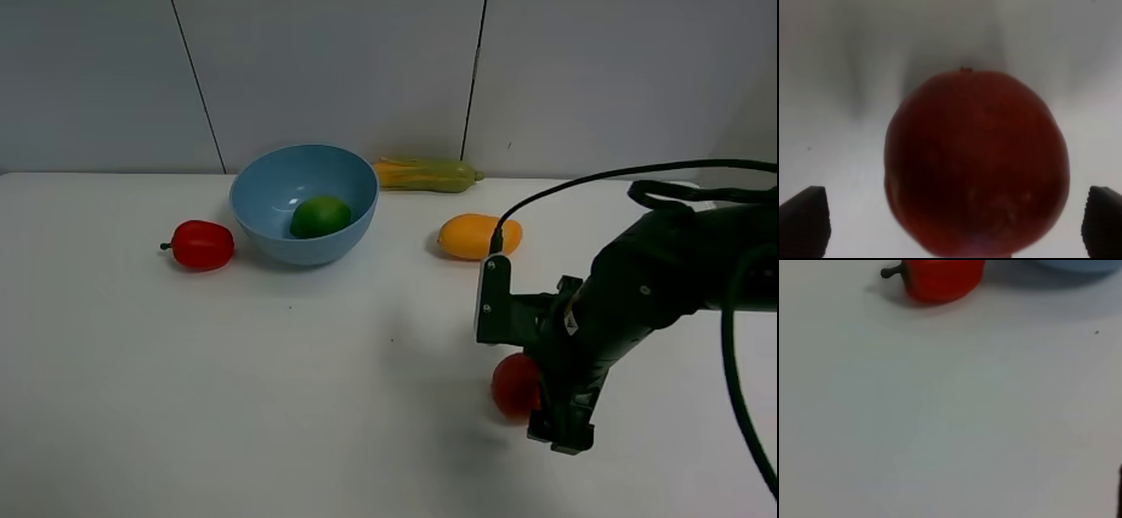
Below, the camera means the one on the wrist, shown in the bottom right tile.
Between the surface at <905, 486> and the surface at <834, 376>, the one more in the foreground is the surface at <905, 486>.
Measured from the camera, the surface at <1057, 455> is 413 mm away.
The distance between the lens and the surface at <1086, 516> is 384 mm.
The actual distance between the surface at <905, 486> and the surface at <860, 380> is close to 107 mm.
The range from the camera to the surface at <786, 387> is 437 mm.
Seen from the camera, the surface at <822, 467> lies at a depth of 393 mm.
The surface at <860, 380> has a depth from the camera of 446 mm.
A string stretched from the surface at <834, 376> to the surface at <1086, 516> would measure 227 mm.
